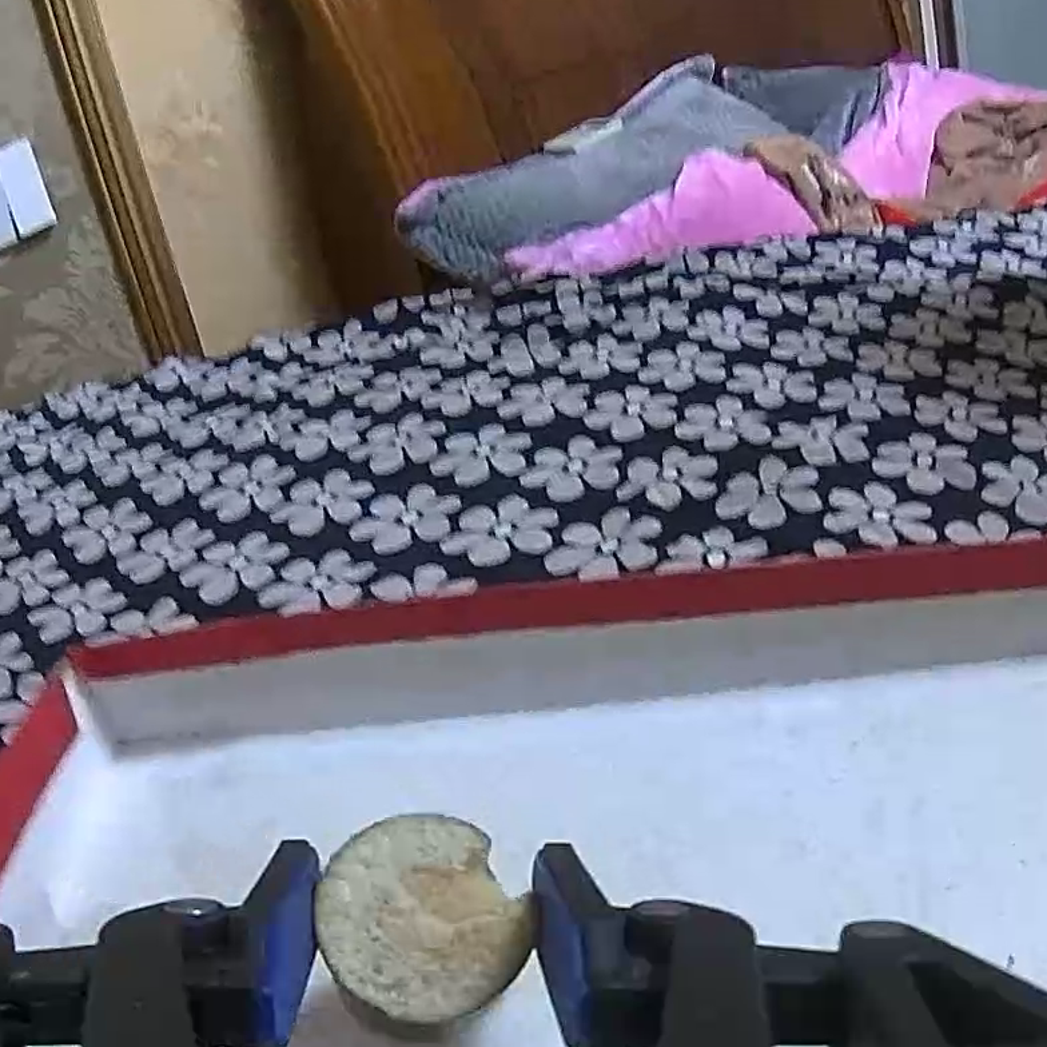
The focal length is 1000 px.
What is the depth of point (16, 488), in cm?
43.6
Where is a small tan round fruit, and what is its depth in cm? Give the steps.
Location: (418, 930)
Opposite edges: (332, 973), (491, 875)
Size in the image = √((491 − 332)² + (973 − 875)²) = 187 px
Actual size ≈ 2.6 cm
Distance from the camera = focal length × actual size ÷ size in the image = 1000 × 2.6 ÷ 187 = 13.9 cm
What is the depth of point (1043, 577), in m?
0.209
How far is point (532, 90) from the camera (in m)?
1.139
